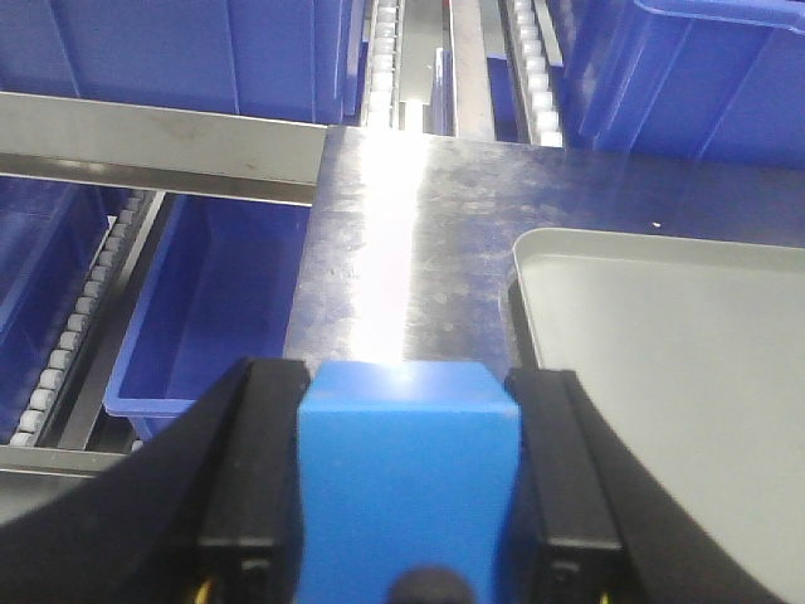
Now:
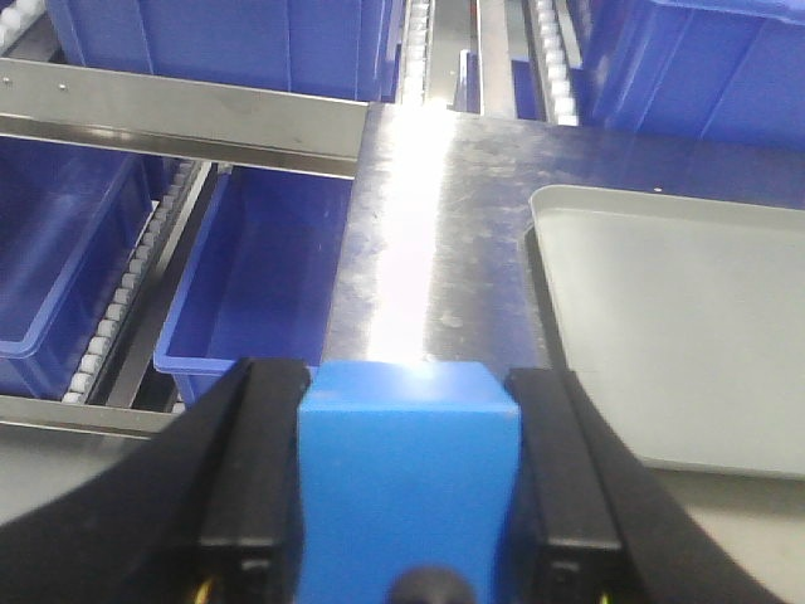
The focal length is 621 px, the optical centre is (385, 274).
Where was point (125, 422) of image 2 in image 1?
[80, 463]
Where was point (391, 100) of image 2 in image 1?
[355, 119]
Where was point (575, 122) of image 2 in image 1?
[560, 142]
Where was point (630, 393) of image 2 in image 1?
hidden
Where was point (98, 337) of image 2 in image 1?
[50, 370]
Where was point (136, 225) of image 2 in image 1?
[90, 245]
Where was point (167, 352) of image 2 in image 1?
[120, 393]
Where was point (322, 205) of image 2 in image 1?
[293, 216]
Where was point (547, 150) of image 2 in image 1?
[530, 179]
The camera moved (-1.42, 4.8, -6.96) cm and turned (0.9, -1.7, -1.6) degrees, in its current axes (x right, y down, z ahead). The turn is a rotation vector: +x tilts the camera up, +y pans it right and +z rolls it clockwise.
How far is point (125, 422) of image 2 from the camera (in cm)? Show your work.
Same point in image 1: (80, 463)
Lens distortion: small
Without the rotation = (80, 463) rotated by (-0.9, 1.7, 1.6) degrees = (96, 463)
Shift in y = 463 − 422 = 41 px
Pixels from centre = 463 − 274 = 189 px
Depth = (focal length × move down − pixels from centre × move ahead) / shift = (621 × 4.8 − 189 × (-6.96)) / 41 = (2980.8 − (-1315.44)) / 41 = 4296.24 / 41 = 104.8 cm
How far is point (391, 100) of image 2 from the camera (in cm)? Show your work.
Same point in image 1: (355, 119)
Lens distortion: small
Without the rotation = (355, 119) rotated by (-0.9, 1.7, 1.6) degrees = (378, 129)
Shift in y = 129 − 100 = 29 px
Pixels from centre = 129 − 274 = -145 px
Depth = (focal length × move down − pixels from centre × move ahead) / shift = (621 × 4.8 − (-145) × (-6.96)) / 29 = (2980.8 − 1009.2) / 29 = 1971.6 / 29 = 68.0 cm
